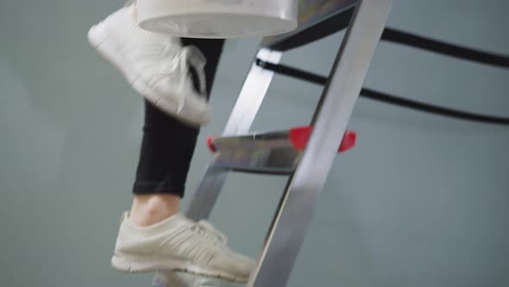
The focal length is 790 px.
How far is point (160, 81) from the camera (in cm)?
125.2
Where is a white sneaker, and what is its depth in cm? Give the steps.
Location: (179, 249)
Opposite edges: (116, 240), (253, 261)
Apparent span = √((253 − 116)² + (261 − 240)²) = 139 px
True span ≈ 23.5 cm
Distance from the camera = focal length × true span / apparent span = 790 × 23.5 / 139 = 133.6 cm
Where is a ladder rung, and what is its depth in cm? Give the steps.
Location: (266, 150)
Opposite edges: (214, 156), (354, 142)
Apparent span = √((354 − 214)² + (156 − 142)²) = 141 px
True span ≈ 26.0 cm
Distance from the camera = focal length × true span / apparent span = 790 × 26.0 / 141 = 145.7 cm
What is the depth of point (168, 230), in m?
1.342
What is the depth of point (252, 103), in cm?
183.2
